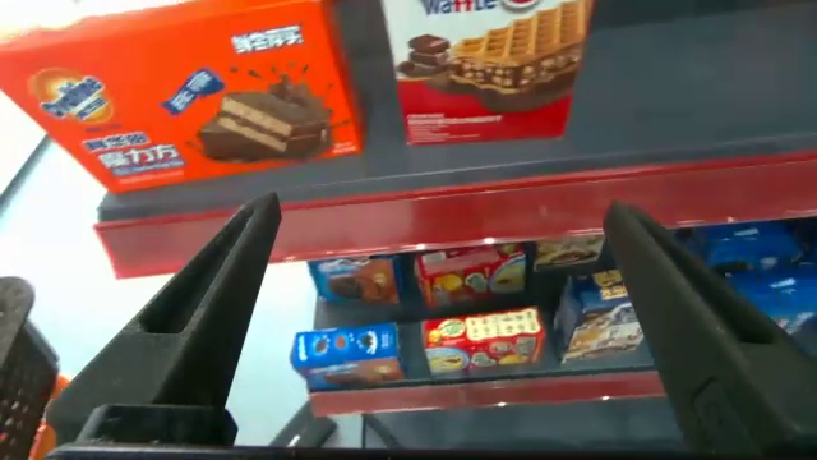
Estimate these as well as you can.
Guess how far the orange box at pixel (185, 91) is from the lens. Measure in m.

0.215 meters

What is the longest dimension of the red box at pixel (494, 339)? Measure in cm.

14.3 centimeters

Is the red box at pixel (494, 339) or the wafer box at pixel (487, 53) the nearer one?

the wafer box

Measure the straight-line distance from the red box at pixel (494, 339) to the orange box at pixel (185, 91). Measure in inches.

16.4 inches

